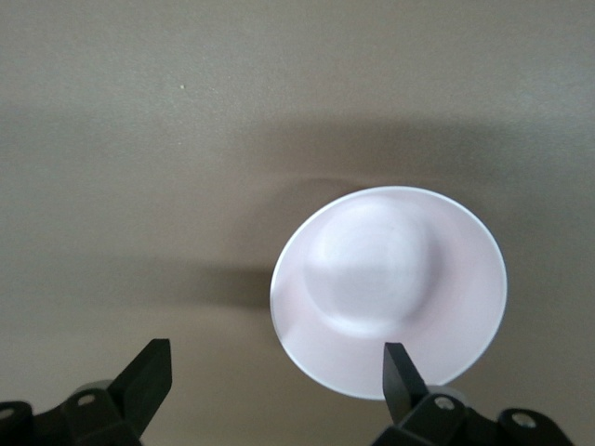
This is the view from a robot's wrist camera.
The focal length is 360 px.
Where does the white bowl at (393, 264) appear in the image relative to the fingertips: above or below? In the image, the white bowl at (393, 264) is above the fingertips.
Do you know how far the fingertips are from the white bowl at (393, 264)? It measures 0.098 meters.
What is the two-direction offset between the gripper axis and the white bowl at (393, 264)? It's 0.068 meters right and 0.034 meters up.
